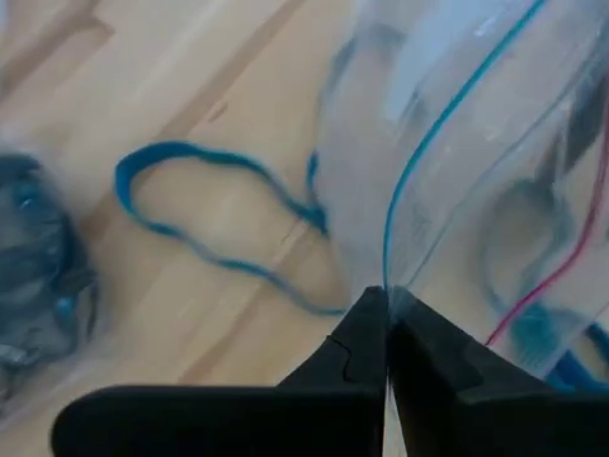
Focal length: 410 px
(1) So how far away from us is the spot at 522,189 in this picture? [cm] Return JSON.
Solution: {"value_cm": 23}
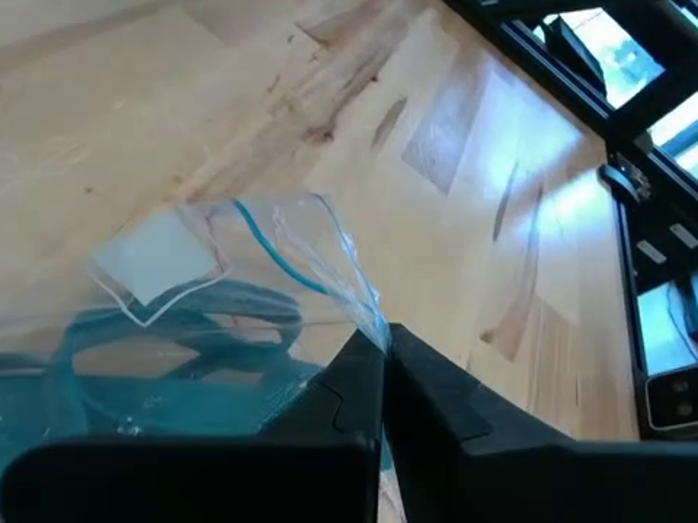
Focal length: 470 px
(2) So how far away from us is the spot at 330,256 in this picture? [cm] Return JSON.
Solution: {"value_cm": 25}
